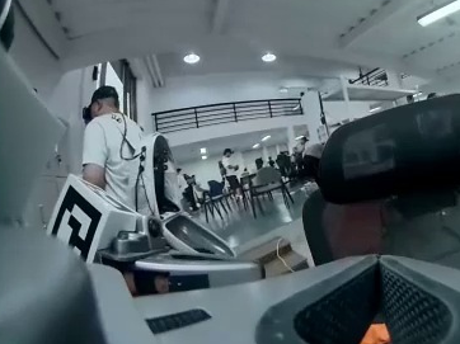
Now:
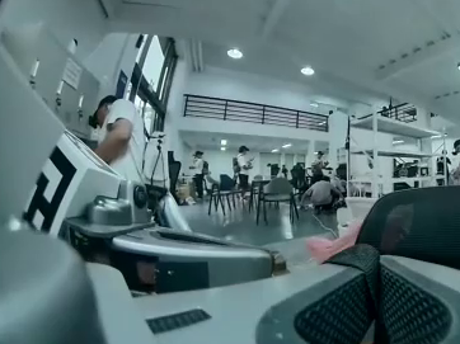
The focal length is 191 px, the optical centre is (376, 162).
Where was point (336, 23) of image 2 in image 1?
[285, 2]
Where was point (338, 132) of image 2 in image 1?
[313, 111]
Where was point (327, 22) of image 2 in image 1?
[276, 3]
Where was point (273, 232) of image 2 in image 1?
[273, 221]
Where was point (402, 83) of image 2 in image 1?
[366, 48]
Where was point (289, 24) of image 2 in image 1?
[238, 14]
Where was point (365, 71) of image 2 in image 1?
[326, 44]
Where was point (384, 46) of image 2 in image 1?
[339, 14]
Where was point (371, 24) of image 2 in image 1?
out of view
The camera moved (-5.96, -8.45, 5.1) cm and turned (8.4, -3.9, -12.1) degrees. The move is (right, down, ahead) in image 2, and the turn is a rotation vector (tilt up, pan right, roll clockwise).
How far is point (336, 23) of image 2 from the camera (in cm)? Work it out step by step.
Same point in image 1: (285, 2)
Lens distortion: too large to triangulate
Estimated depth ≈ 201.4 cm
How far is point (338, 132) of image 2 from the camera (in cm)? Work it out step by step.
Same point in image 1: (313, 111)
Lens distortion: small
With the camera's turn undone = (313, 111) rotated by (-8.4, 3.9, 12.1) degrees = (337, 130)
Disparity in y = 130 − 132 = -2 px, too small to triangulate
Estimated depth ≈ 462.5 cm
